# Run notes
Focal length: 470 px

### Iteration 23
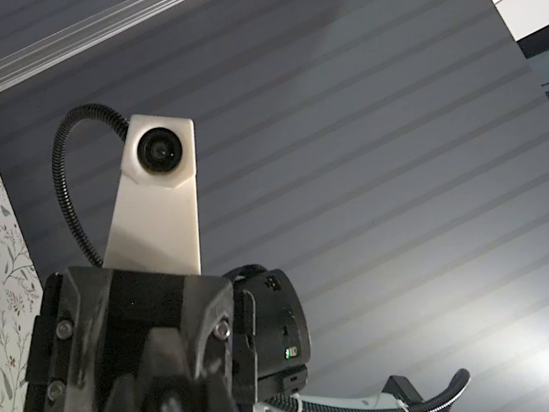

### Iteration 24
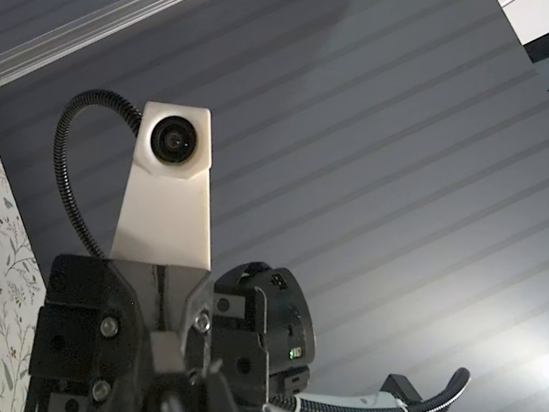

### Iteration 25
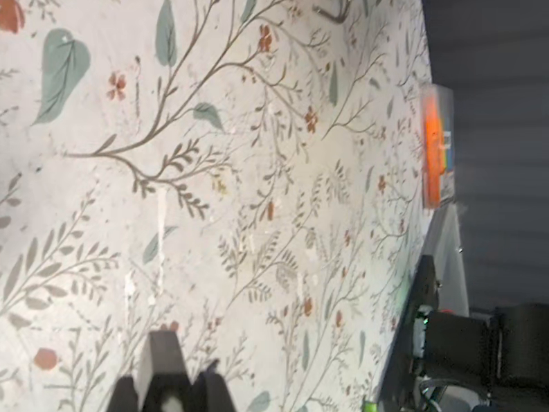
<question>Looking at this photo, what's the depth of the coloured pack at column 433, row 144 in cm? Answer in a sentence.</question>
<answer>The coloured pack at column 433, row 144 has a depth from the camera of 61.5 cm.</answer>
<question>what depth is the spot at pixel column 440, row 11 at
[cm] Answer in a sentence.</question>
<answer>The depth at the spot at pixel column 440, row 11 is 66.9 cm.</answer>
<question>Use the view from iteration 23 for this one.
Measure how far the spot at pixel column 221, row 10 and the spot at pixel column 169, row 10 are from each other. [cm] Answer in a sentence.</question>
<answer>Measured in 3D, the distance from the spot at pixel column 221, row 10 to the spot at pixel column 169, row 10 is 9.6 cm.</answer>
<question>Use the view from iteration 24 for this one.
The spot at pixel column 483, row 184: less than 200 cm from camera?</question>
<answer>Yes.</answer>
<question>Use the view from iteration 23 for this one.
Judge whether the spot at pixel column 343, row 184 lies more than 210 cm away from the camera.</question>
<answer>No.</answer>
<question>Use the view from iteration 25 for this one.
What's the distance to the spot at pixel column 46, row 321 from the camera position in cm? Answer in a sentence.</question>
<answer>The depth at the spot at pixel column 46, row 321 is 14.7 cm.</answer>
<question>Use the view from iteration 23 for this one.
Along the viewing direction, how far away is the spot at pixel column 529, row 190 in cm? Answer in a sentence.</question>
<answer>The estimated depth of the spot at pixel column 529, row 190 from the camera is 93.1 cm.</answer>
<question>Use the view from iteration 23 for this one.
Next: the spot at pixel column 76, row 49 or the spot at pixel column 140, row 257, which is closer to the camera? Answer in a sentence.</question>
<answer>Comparing the spot at pixel column 76, row 49 with the spot at pixel column 140, row 257, the nearer to the camera is the spot at pixel column 140, row 257.</answer>
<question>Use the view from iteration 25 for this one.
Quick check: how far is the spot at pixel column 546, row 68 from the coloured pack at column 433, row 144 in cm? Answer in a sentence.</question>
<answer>The direct distance between the spot at pixel column 546, row 68 and the coloured pack at column 433, row 144 works out to 18.3 cm.</answer>
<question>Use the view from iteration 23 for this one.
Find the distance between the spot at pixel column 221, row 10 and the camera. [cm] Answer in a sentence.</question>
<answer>From the lens, the spot at pixel column 221, row 10 is about 83.4 cm away.</answer>
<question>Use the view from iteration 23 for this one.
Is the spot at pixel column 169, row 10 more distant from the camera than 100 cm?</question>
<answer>No.</answer>
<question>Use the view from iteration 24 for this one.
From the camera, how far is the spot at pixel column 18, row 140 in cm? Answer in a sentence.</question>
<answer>Looking through the camera, the spot at pixel column 18, row 140 is about 76.8 cm away.</answer>
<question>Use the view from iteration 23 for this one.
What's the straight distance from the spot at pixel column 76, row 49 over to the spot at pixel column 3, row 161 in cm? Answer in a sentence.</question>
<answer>The direct distance between the spot at pixel column 76, row 49 and the spot at pixel column 3, row 161 works out to 23.6 cm.</answer>
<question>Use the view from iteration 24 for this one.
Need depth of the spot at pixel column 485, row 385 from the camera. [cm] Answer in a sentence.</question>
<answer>Judging by eye, the spot at pixel column 485, row 385 is 92.2 cm from the camera.</answer>
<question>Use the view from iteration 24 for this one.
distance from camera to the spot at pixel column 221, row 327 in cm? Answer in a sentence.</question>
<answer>Relative to the camera, the spot at pixel column 221, row 327 sits at a depth of 22.1 cm.</answer>
